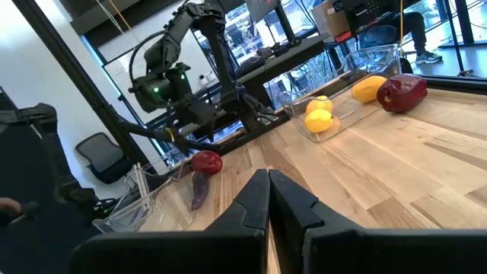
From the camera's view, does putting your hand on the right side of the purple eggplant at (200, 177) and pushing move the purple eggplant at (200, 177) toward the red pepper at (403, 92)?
no
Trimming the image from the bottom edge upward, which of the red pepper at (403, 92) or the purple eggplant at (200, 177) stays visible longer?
the red pepper
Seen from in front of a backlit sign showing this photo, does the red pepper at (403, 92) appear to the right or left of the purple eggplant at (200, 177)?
right
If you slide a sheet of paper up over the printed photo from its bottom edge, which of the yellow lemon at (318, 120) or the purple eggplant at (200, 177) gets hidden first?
the purple eggplant
